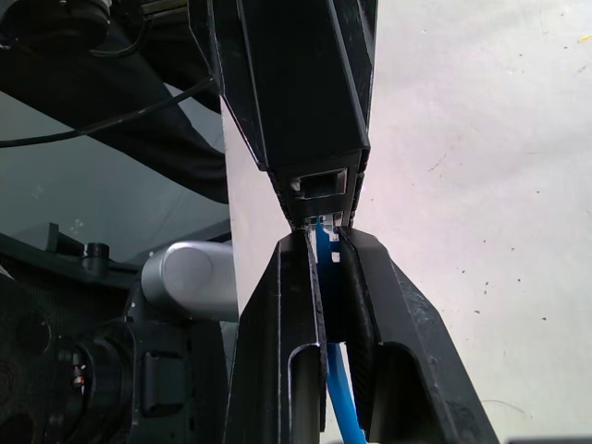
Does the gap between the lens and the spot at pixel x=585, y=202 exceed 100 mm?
Yes
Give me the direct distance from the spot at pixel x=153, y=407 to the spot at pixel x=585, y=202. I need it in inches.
11.6 in
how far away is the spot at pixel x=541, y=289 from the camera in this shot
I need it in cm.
16.7 cm
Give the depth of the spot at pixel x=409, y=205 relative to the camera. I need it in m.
0.207 m
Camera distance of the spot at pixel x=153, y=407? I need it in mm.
262 mm
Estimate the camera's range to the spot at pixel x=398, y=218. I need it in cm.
20.7 cm
